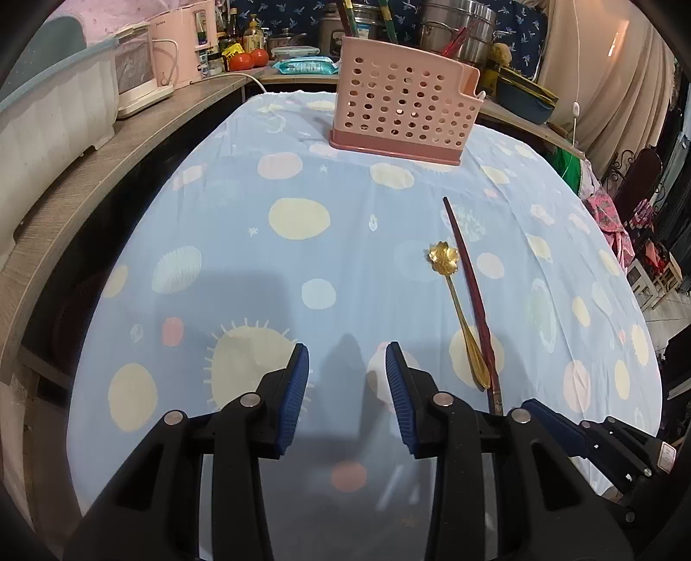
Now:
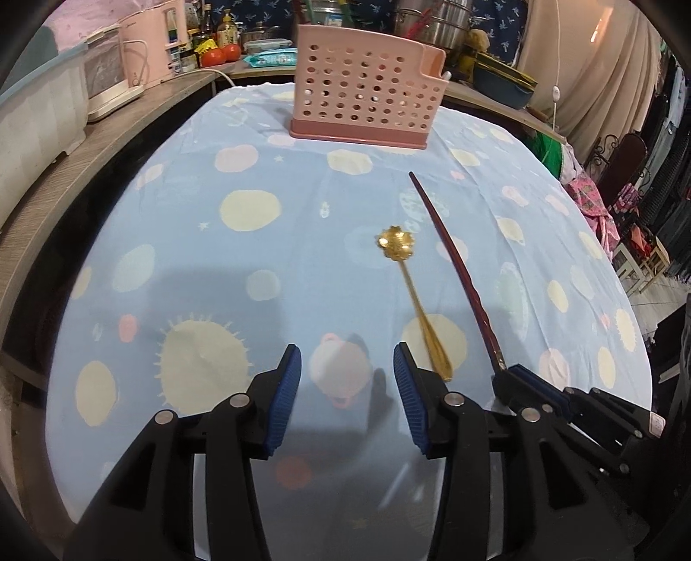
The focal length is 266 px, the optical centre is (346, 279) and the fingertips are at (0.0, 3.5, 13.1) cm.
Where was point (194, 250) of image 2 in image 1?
[243, 255]
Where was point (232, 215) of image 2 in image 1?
[282, 222]
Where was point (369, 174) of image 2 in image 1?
[411, 189]
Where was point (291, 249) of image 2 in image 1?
[343, 259]
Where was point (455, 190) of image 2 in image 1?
[489, 207]
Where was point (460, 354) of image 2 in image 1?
[498, 365]
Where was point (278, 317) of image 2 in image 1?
[334, 326]
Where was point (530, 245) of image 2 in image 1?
[556, 263]
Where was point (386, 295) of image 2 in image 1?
[434, 308]
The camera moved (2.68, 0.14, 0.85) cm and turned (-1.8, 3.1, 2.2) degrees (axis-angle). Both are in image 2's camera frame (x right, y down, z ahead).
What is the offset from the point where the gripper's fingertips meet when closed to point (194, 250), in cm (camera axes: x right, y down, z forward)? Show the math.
In image 1: (243, 255)
Lens distortion: too large to triangulate
Estimated depth ≈ 18.0 cm
Right of the camera ≈ -11.7 cm
Down from the camera ≈ -2.3 cm
Offset = (right, down, depth) - fingertips = (-11.7, -2.3, 18.0) - (0.0, 3.5, 13.1) = (-11.7, -5.8, 4.9) cm
Would closing now pinch that exact spot? no
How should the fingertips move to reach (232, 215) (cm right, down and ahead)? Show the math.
In image 1: (282, 222)
Lens distortion: too large to triangulate
Estimated depth ≈ 20.4 cm
Right of the camera ≈ -9.5 cm
Down from the camera ≈ -5.4 cm
Offset = (right, down, depth) - fingertips = (-9.5, -5.4, 20.4) - (0.0, 3.5, 13.1) = (-9.5, -8.9, 7.3) cm
Would closing now pinch that exact spot? no
